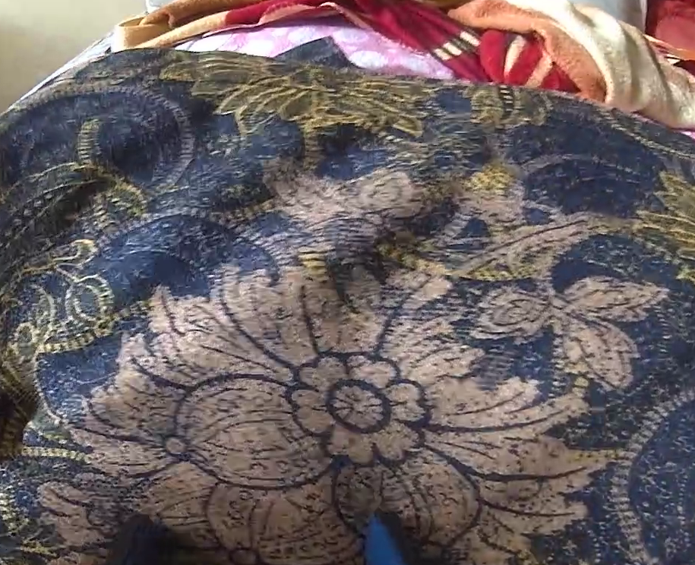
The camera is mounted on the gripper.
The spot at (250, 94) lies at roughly 16.3 cm from the camera.
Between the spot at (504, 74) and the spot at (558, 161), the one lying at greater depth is the spot at (504, 74).
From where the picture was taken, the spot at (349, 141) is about 15.1 cm away.
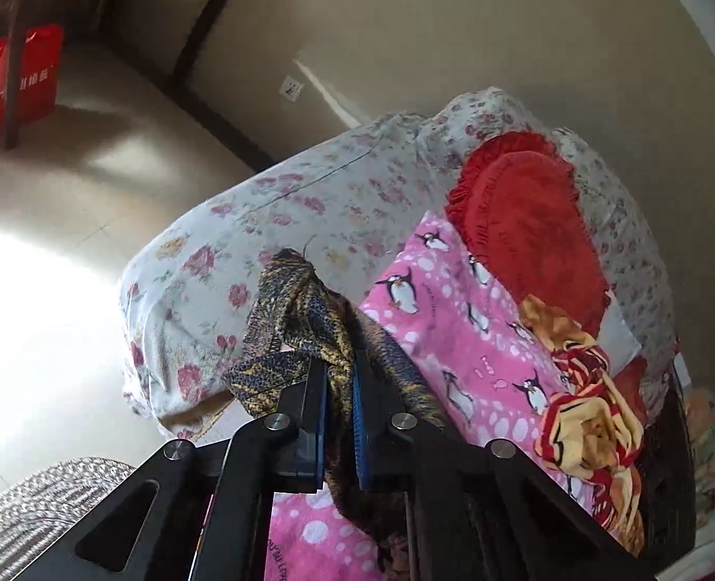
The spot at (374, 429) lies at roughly 7.7 cm from the camera.
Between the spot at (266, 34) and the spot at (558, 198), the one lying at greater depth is the spot at (266, 34).
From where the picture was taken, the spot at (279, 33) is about 83.3 cm away.
